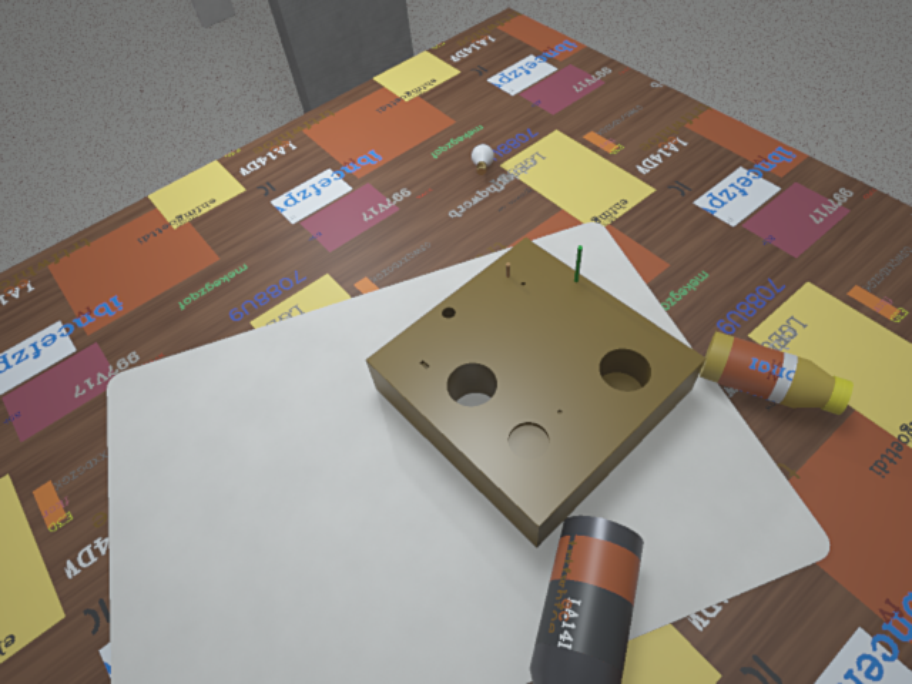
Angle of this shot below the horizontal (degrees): 55
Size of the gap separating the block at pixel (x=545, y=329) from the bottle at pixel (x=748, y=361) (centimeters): 0.5
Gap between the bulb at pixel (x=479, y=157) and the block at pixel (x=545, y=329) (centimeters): 15.4
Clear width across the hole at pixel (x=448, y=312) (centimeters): 1.3
